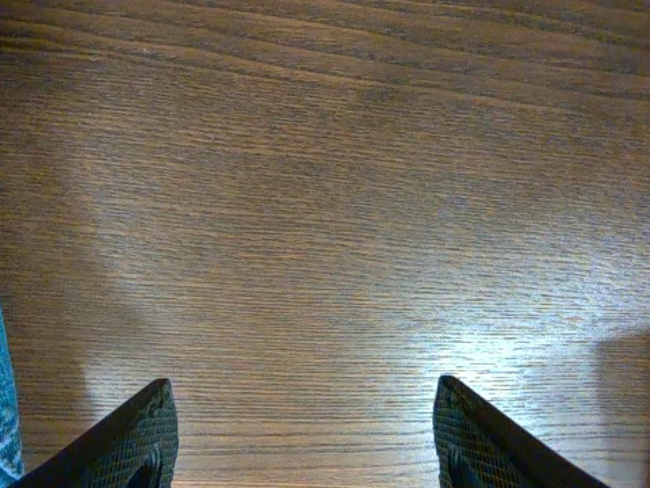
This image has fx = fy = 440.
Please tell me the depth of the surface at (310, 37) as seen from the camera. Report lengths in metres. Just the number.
0.133
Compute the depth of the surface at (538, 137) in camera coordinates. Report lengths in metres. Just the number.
0.152
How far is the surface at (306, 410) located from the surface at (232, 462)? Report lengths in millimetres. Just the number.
45
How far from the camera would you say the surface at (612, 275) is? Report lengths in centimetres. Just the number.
17.6
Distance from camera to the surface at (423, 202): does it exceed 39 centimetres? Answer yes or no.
No
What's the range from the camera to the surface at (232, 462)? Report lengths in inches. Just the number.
7.8
